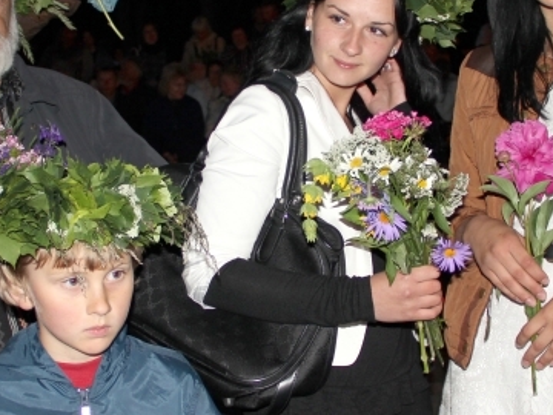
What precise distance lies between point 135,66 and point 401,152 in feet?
32.6

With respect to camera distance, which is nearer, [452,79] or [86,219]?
[86,219]

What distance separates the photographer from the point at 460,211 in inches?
133

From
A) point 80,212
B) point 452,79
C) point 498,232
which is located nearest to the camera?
point 80,212

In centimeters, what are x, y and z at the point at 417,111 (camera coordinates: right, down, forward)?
(52, -36, 369)

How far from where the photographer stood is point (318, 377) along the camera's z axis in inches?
119

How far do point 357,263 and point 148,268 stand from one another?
696 mm

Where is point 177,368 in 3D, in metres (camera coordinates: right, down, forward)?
(-0.28, 0.46, 2.88)

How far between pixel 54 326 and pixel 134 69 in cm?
997

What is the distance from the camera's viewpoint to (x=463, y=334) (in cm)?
324

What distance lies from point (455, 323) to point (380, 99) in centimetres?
95

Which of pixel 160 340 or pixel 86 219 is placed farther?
pixel 160 340

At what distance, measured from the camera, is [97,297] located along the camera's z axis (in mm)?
2699

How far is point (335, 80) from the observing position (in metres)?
3.29

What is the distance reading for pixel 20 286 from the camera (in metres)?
2.81

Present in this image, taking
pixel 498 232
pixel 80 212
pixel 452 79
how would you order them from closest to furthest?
pixel 80 212 < pixel 498 232 < pixel 452 79

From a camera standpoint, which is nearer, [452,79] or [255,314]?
[255,314]

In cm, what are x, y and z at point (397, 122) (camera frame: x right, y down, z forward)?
(36, -25, 297)

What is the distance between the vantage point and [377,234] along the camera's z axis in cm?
284

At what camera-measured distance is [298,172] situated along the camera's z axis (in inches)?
119

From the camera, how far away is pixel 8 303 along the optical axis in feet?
9.83

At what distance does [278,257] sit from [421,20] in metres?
1.05

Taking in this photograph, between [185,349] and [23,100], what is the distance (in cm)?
105
